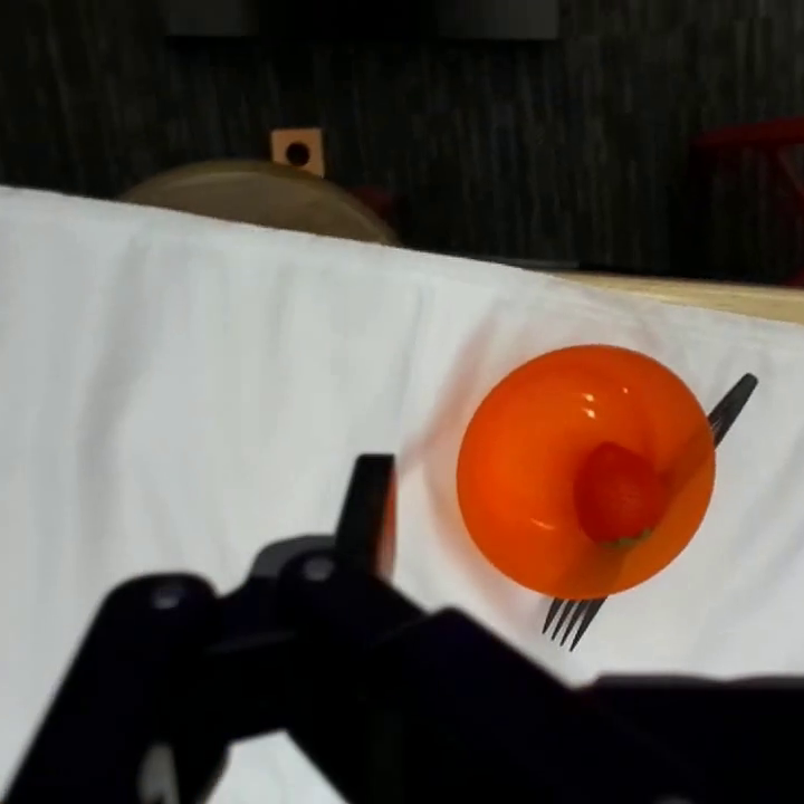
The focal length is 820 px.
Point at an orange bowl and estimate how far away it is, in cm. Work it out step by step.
Location: (541, 469)
Endpoints: (485, 558), (686, 384)
Apparent size = √((686 − 485)² + (558 − 384)²) = 266 px
Real size ≈ 12.3 cm
Distance from the camera = focal length × real size ÷ apparent size = 820 × 12.3 ÷ 266 = 37.9 cm
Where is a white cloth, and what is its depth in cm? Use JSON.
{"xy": [206, 447], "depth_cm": 39.4}
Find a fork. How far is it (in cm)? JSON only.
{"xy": [734, 407], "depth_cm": 41.7}
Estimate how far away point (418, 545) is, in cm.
41.4
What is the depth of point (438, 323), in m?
0.39
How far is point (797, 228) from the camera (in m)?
1.45
